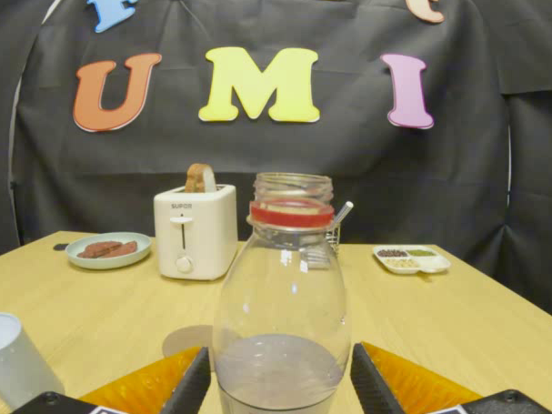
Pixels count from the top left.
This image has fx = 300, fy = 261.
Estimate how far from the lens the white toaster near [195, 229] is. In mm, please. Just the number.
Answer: 480
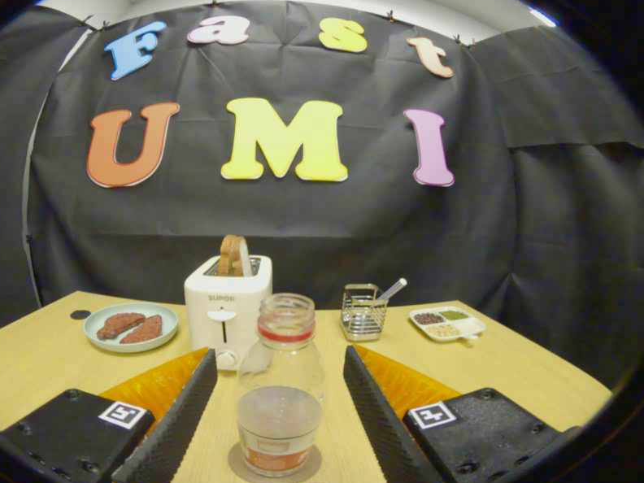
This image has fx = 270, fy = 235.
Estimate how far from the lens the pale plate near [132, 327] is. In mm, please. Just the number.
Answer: 426
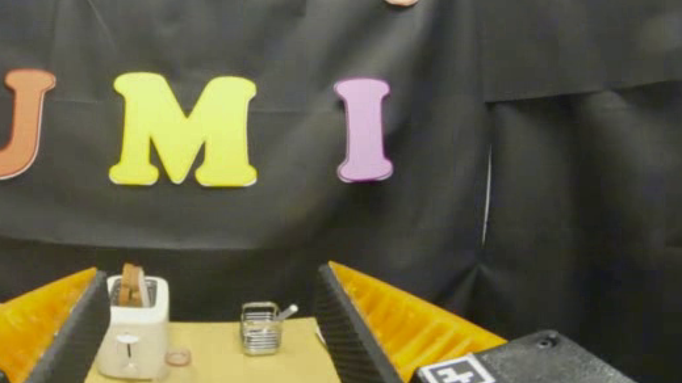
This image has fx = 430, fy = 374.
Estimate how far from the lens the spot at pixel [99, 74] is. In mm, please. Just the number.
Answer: 875
